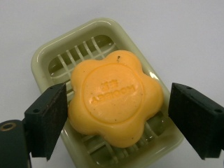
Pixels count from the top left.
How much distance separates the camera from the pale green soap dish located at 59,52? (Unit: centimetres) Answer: 13.4 centimetres.
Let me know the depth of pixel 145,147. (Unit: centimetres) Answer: 11.1 centimetres.
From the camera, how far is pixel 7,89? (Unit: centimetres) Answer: 14.7 centimetres.
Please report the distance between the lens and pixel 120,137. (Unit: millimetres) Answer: 89 millimetres.
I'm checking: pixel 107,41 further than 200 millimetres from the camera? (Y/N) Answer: N.
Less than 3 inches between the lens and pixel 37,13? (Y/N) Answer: N.
